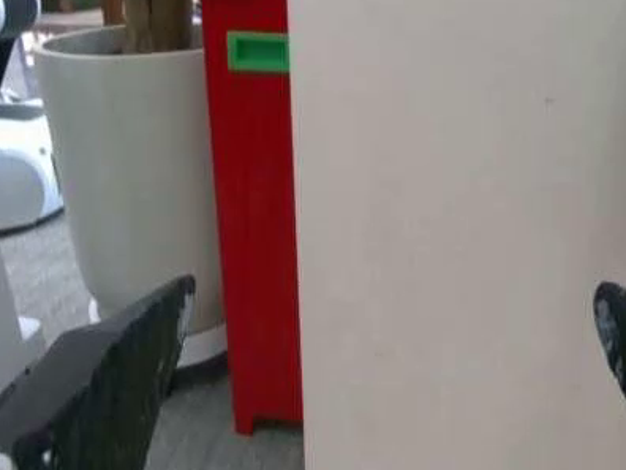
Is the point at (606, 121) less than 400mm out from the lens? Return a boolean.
false
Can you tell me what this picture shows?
Between two dark gripper fingers, a plain pale panel fills the right side, with a red box-like object with a green-framed recess beside it and a large off-white pot standing on a grey floor to the left.
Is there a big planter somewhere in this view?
Yes, on the left.
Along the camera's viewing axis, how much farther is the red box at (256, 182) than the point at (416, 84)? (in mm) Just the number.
228
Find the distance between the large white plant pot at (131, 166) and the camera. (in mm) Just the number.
856
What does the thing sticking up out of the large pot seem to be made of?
It looks like wood, probably a tree trunk.
